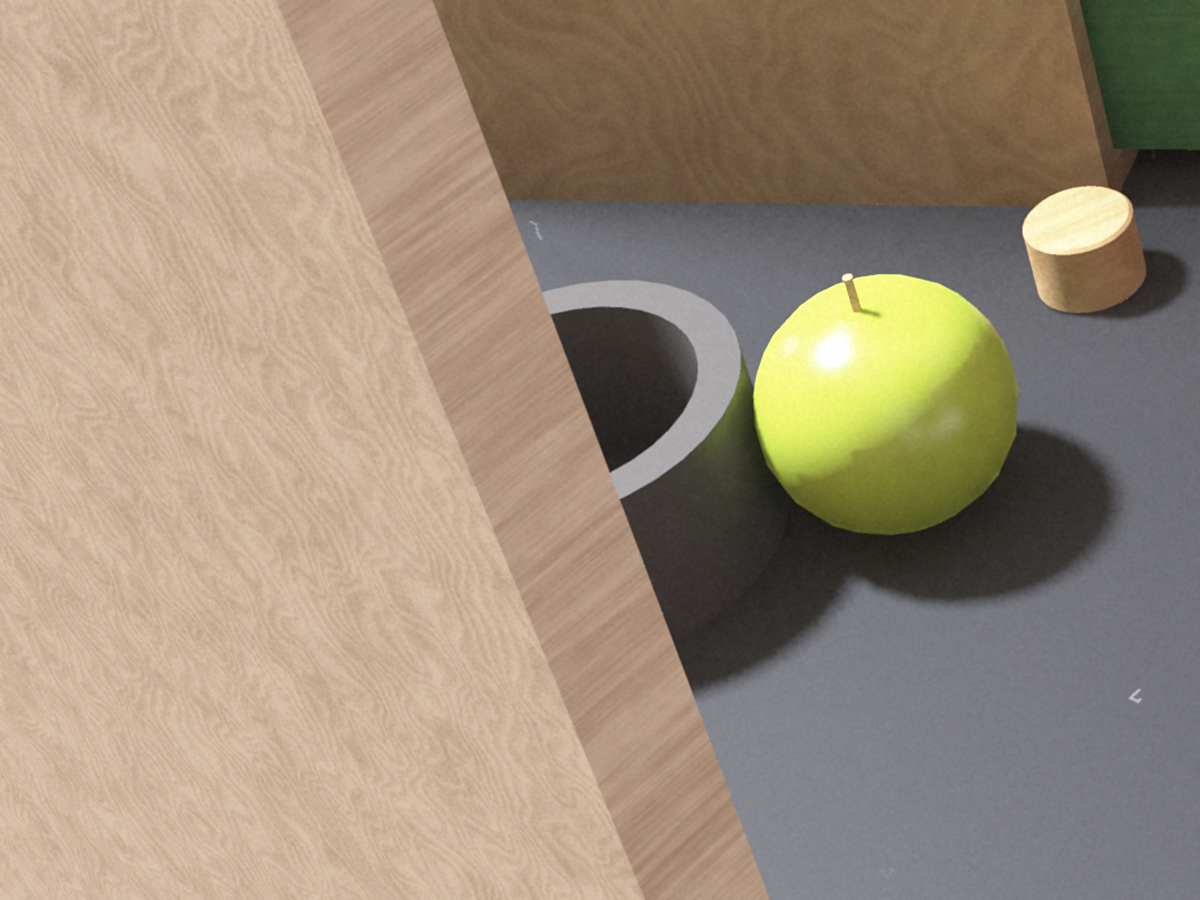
Query: Report the depth value at the spot at pixel column 738, row 595.
Result: approximately 79 cm
Query: Can you tell me which is farther away, the spot at pixel column 721, row 758 or the spot at pixel column 970, row 179?
Result: the spot at pixel column 970, row 179
Query: Range to the cylinder at column 1084, row 249?
Result: approximately 83 cm
Query: Determine whether the spot at pixel column 1181, row 85 is positioned farther from the camera than the spot at pixel column 119, row 379.
Result: yes
